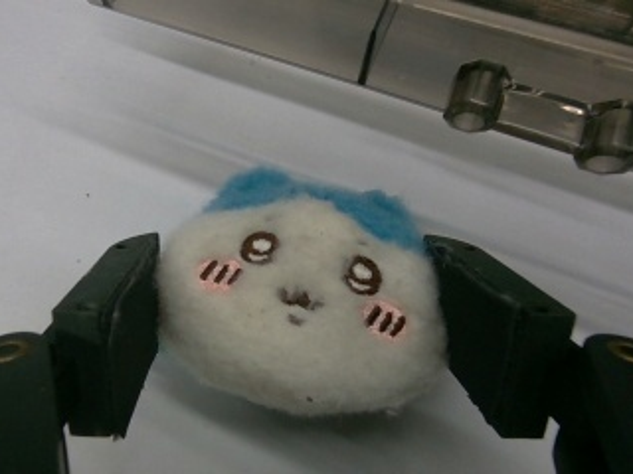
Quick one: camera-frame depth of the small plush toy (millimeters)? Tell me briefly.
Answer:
Somewhere near 72 millimetres.
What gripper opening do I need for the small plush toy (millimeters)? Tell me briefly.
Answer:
About 53 millimetres across.
